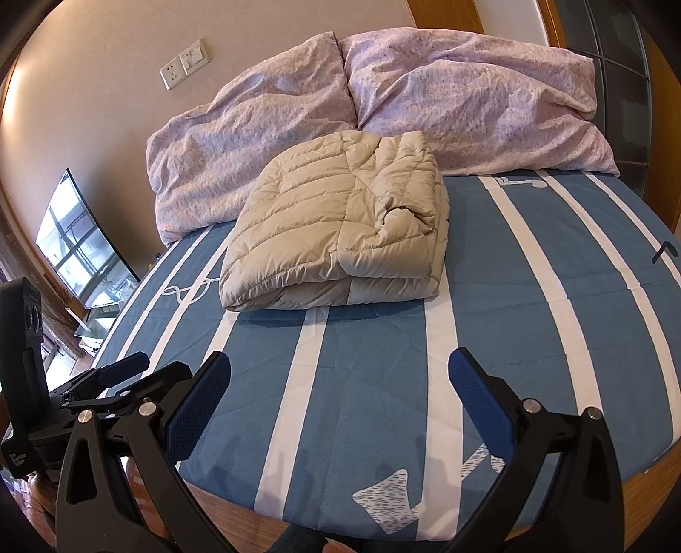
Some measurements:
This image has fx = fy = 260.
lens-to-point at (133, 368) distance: 17.7 centimetres
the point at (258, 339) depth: 29.2 centimetres
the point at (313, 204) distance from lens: 28.2 centimetres
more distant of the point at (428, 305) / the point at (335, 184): The point at (335, 184)
